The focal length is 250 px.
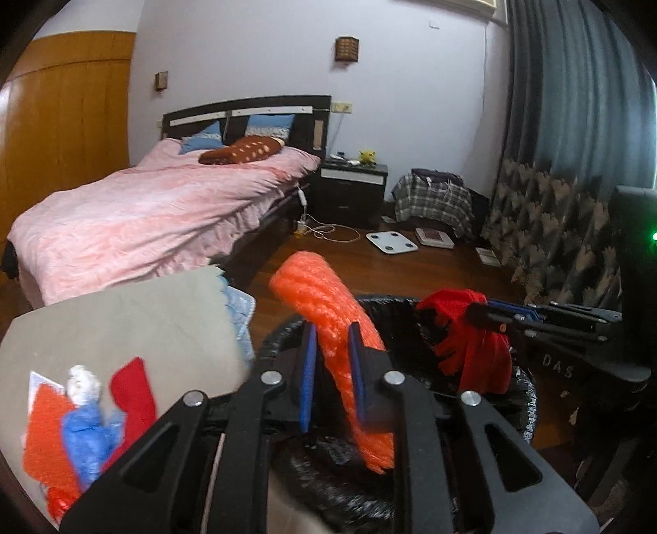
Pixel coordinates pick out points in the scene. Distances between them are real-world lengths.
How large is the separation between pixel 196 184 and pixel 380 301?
96.0 cm

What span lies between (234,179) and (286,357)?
3.739ft

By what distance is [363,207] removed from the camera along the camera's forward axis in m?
1.843

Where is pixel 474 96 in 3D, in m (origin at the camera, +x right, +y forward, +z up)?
(1.223, 1.505, 1.469)

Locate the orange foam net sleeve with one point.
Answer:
(329, 329)

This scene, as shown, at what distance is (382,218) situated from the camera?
2130 mm

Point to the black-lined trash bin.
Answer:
(522, 415)

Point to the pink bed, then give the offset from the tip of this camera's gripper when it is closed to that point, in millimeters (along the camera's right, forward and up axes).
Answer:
(156, 214), offset (-560, 531, 214)

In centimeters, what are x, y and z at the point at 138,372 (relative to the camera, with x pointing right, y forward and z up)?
(-22.8, 21.7, -12.2)

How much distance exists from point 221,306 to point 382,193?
1.614 meters

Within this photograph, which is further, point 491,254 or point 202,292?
point 491,254

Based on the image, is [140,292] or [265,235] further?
[265,235]

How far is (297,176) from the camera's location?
158.3cm

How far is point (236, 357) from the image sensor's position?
0.285 m

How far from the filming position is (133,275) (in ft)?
1.695

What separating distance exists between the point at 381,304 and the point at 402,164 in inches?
75.13

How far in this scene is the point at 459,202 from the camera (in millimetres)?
1757

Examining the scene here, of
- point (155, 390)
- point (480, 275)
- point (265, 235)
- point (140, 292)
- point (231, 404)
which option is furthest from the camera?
point (480, 275)

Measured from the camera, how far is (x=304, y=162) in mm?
1766

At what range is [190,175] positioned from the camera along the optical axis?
44.34 inches

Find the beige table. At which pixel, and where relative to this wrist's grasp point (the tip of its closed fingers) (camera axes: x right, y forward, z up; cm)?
[123, 312], offset (-33.3, 17.2, -3.5)
